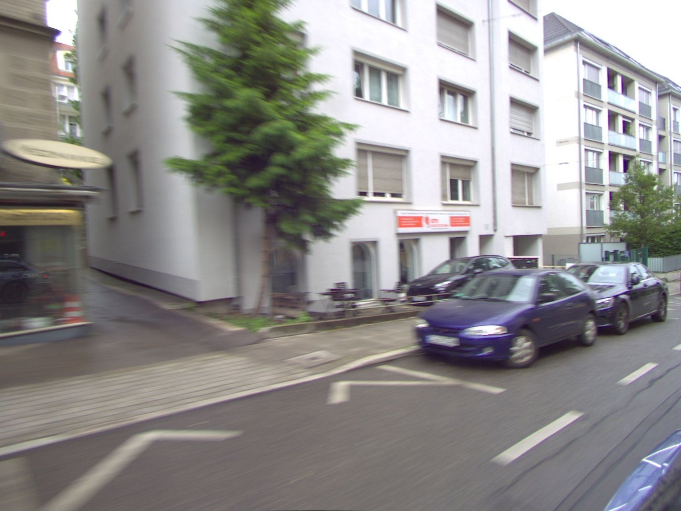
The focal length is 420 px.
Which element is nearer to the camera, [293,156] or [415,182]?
[293,156]

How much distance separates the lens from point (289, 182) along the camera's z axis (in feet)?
30.6

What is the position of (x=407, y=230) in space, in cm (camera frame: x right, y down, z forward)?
(236, -86, 1517)

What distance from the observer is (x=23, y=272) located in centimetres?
751

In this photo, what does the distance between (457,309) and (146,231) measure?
1016 centimetres

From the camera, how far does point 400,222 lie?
49.1 feet

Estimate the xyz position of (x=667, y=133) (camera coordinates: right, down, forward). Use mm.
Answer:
(28626, -10327, 38615)

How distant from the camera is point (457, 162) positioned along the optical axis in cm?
1802

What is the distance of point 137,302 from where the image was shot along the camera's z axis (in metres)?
10.9

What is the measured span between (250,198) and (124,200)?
26.3 feet

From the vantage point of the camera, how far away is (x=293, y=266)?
12.9 m

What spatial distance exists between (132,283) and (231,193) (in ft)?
25.0

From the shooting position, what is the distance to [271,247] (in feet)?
38.8

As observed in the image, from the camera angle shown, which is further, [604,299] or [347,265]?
[347,265]

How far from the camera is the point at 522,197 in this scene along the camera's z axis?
20717mm

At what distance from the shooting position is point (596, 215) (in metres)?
29.4

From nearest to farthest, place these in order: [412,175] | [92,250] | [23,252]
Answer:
[23,252] → [412,175] → [92,250]

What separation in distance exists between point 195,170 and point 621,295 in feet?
29.8

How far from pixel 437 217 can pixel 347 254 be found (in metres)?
4.75

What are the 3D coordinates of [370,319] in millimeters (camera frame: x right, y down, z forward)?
(661, 1346, 9359)

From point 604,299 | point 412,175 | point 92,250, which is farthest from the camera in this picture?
point 92,250

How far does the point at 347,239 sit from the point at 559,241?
21.1 metres

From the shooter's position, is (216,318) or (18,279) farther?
(216,318)
